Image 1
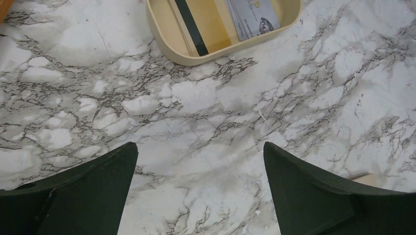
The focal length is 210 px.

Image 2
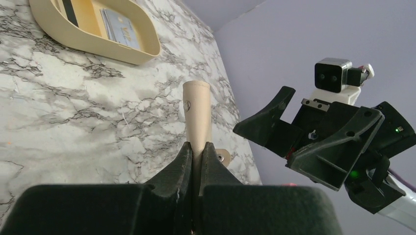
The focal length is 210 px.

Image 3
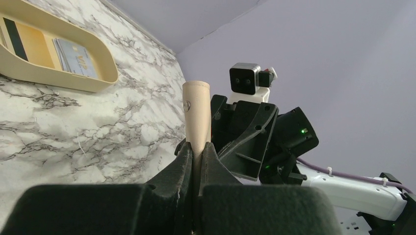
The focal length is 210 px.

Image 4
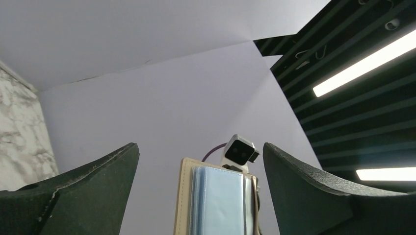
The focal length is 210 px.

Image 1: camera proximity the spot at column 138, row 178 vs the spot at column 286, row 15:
the spot at column 138, row 178
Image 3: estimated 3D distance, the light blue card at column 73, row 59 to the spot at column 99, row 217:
40cm
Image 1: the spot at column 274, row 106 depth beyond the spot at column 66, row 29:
8cm
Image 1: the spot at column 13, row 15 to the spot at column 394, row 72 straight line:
56cm
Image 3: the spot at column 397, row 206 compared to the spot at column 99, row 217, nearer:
the spot at column 99, row 217
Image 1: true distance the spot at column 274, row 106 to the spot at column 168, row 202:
19cm
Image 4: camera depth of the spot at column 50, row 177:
62cm
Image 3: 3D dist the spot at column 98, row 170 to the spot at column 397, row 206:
49cm
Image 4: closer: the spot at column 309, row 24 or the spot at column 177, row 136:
the spot at column 177, row 136
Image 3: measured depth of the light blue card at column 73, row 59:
35cm
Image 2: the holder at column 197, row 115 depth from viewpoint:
13cm
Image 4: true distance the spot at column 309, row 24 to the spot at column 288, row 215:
236cm
